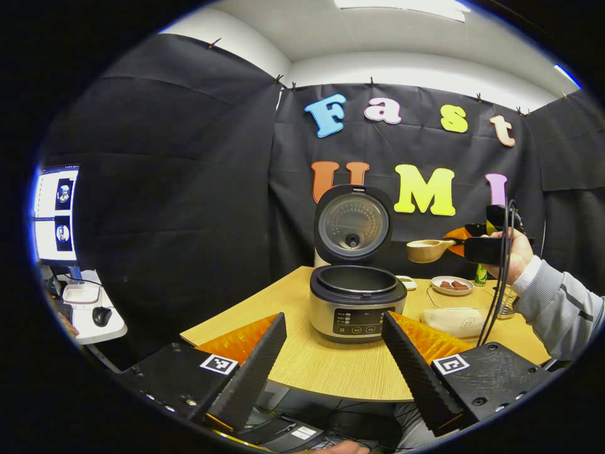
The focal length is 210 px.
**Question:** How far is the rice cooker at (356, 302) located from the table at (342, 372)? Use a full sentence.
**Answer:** Measured point to point, the rice cooker at (356, 302) and the table at (342, 372) are 0.154 meters apart.

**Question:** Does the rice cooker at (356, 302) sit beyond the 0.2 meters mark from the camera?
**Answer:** yep

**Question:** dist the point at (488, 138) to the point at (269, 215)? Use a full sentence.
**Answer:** The Euclidean distance from the point at (488, 138) to the point at (269, 215) measures 1.407 meters.

